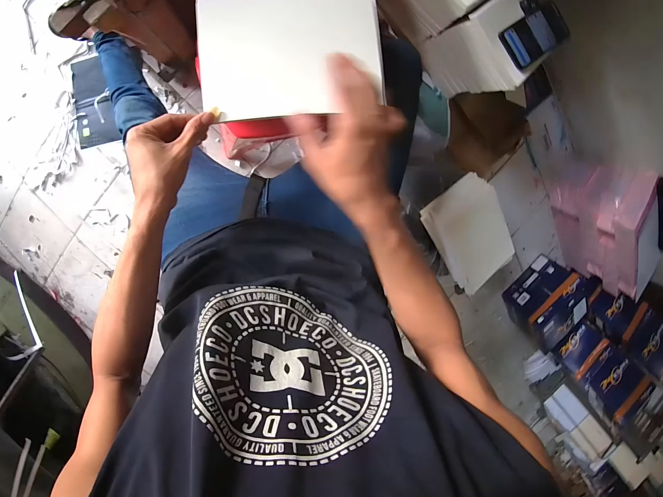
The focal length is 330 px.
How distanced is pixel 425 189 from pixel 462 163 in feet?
1.35

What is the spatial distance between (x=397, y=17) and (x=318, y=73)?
1.641ft

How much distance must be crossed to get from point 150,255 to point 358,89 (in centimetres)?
27.7

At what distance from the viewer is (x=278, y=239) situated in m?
0.41

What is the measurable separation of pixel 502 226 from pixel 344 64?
64.0 centimetres

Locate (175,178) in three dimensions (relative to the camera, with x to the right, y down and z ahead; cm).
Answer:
(-15.9, -7.2, 30.1)

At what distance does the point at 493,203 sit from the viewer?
2.367 feet

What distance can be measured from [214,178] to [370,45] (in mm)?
305

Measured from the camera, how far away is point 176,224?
440mm

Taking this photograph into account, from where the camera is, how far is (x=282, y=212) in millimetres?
455

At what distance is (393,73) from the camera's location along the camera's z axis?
0.48 m

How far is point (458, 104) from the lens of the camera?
3.360ft

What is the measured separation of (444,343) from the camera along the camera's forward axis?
381 millimetres

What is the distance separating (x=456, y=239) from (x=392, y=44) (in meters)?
0.45

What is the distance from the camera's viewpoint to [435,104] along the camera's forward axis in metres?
0.80

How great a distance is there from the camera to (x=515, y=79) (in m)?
0.46

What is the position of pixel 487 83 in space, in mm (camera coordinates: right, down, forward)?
(337, -332, 552)

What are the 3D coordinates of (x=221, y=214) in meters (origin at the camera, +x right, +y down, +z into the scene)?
(-0.158, -0.048, 0.446)
